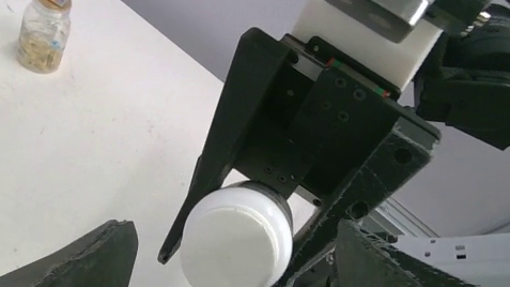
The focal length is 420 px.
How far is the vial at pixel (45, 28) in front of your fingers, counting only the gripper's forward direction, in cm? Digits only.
34
